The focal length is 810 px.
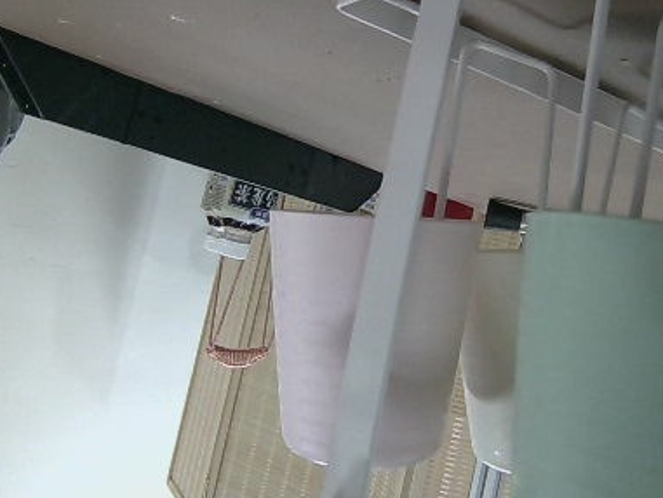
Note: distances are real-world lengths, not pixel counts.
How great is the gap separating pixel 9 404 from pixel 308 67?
242.2cm

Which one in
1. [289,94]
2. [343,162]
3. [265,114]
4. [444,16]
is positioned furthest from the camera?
[343,162]

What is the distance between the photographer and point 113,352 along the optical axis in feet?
9.156

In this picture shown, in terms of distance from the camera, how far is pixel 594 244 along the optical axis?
0.533 feet

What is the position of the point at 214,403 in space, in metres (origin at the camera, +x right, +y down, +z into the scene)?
(-0.309, 0.411, 2.241)

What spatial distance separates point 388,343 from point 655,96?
0.317ft

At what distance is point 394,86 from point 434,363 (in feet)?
0.674

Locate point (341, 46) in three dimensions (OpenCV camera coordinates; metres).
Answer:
(0.005, -0.095, 0.376)

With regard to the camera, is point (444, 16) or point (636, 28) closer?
point (444, 16)

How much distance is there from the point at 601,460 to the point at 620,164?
365mm

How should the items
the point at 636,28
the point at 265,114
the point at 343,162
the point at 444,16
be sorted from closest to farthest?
the point at 444,16 → the point at 636,28 → the point at 265,114 → the point at 343,162

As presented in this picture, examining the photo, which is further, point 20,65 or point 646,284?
point 20,65

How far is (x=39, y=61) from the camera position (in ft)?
1.781

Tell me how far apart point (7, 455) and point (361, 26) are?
2579 mm

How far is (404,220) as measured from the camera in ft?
0.700

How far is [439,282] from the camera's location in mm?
261

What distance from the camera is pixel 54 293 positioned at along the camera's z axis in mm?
2625

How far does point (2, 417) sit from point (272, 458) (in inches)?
39.33

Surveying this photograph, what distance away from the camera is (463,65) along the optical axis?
0.300m

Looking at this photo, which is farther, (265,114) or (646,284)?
(265,114)

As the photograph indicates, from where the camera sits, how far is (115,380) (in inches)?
110.75

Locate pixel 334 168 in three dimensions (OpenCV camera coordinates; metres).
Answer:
(0.003, -0.075, 0.749)

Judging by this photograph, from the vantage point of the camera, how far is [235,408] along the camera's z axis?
2.167 meters
